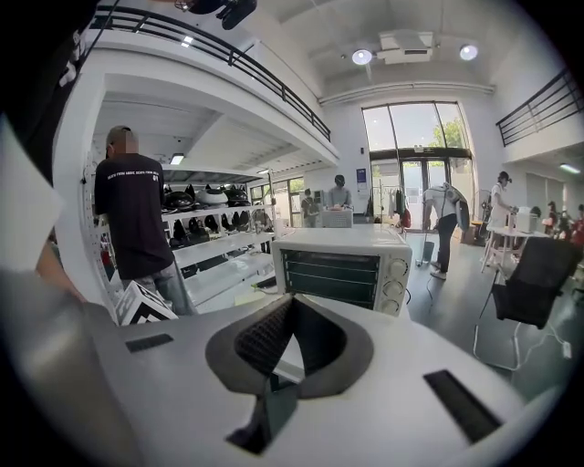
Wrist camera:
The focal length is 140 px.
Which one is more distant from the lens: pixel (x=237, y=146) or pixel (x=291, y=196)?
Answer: Pixel (x=291, y=196).
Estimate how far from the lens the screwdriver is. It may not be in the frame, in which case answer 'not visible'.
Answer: not visible
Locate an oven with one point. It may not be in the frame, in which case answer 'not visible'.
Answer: (x=345, y=264)
